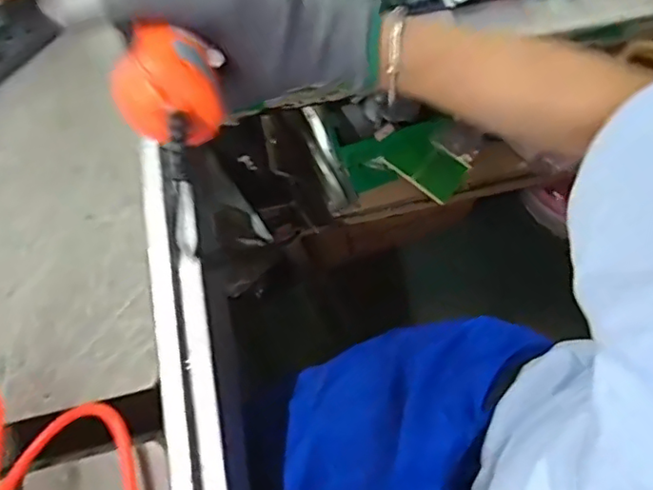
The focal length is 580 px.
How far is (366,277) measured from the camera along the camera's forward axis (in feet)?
4.070

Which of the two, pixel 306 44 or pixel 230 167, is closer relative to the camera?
pixel 306 44

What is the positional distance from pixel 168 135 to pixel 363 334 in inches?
40.30

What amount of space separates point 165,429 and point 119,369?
6.2cm

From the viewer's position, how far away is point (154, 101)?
277 millimetres

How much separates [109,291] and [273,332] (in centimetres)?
72.1

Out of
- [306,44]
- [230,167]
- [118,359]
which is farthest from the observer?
[230,167]

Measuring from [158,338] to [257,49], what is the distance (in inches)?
10.81

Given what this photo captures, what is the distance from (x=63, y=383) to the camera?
0.508 meters

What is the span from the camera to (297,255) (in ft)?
3.453

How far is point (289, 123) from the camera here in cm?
93.5

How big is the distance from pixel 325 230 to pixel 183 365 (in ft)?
1.784

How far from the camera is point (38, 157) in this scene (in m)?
0.565

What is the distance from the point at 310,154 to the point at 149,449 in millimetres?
554

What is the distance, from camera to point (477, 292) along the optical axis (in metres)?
1.254

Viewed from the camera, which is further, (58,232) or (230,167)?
(230,167)

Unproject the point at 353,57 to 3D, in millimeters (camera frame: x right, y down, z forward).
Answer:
(18, -113, 343)

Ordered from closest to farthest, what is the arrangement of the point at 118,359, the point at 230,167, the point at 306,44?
the point at 306,44 → the point at 118,359 → the point at 230,167

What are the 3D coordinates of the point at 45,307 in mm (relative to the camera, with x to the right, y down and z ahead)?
(-222, 48, 514)

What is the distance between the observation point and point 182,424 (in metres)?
0.488

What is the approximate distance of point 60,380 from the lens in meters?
0.508

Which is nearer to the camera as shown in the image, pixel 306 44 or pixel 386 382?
pixel 306 44

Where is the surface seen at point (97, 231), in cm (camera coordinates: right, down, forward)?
(-19.5, -1.4, 54.2)
